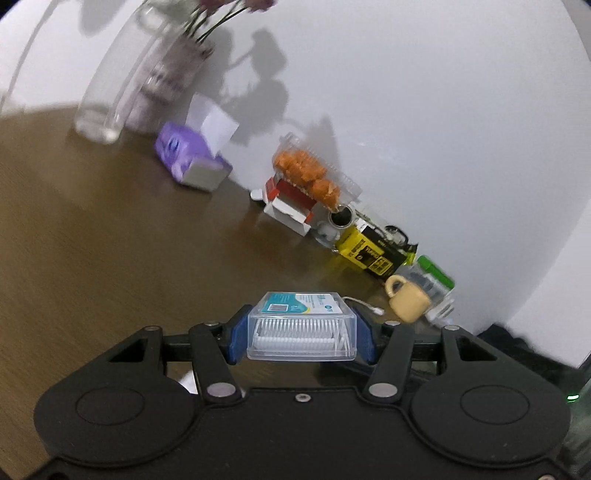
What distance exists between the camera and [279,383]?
0.226m

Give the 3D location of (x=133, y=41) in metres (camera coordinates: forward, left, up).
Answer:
(0.275, 0.259, 0.309)

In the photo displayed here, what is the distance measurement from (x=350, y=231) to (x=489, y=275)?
0.695m

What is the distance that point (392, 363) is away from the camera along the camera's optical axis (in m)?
0.072

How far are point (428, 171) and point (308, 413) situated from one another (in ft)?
2.692

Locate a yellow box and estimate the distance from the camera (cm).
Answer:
(369,255), 77.2 cm

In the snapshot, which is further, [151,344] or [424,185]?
[424,185]

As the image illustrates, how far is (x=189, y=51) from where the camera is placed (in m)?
0.430

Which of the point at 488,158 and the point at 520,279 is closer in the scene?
the point at 488,158

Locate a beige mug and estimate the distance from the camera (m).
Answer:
(406,299), 0.651 m

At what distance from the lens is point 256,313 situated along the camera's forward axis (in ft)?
0.420

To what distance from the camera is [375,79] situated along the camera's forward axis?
610 millimetres

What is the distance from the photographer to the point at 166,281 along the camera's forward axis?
239mm

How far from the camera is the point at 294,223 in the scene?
64.1 cm

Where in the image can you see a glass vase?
[111, 92]

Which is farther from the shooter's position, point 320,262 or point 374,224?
point 374,224

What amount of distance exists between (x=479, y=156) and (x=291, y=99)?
0.613m

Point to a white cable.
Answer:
[364,305]

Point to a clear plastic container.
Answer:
(301, 308)

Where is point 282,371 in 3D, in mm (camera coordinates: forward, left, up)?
(243, 18, -122)

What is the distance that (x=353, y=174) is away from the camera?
72.6 centimetres

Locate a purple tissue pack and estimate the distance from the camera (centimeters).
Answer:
[185, 155], 41.5 centimeters

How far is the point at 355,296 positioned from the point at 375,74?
0.558 metres
